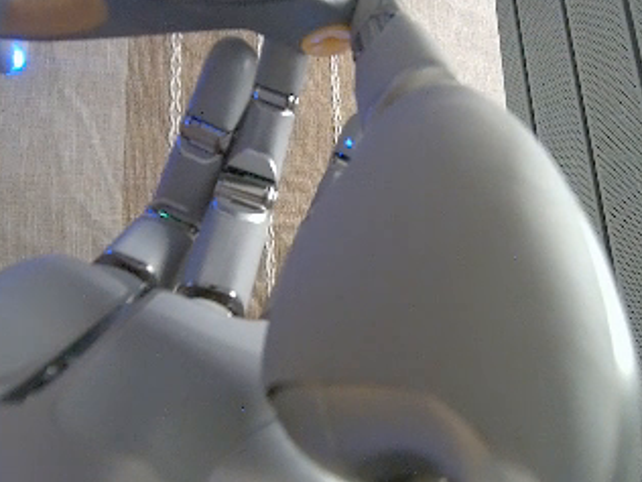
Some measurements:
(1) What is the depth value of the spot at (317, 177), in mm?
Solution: 609 millimeters.
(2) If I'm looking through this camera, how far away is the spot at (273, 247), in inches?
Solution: 22.3 inches.
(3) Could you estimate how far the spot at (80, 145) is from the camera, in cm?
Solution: 51.3 centimeters.
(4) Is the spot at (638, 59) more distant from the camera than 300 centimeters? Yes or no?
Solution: No.
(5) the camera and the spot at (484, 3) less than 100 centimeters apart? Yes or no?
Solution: Yes.
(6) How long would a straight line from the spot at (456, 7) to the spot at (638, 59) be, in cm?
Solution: 81.3 centimeters.
